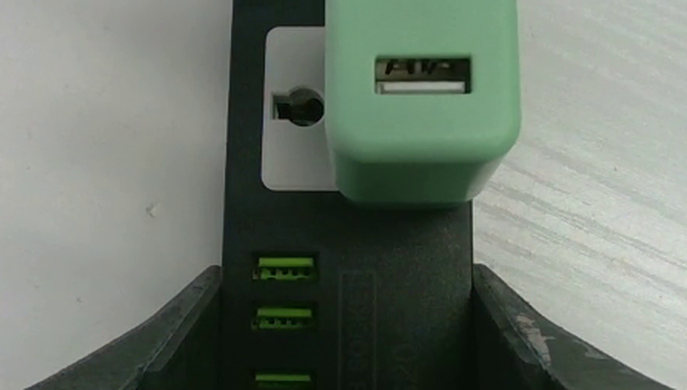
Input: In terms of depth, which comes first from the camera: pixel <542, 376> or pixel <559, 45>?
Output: Comparing pixel <542, 376> and pixel <559, 45>, the smaller distance from the camera belongs to pixel <542, 376>.
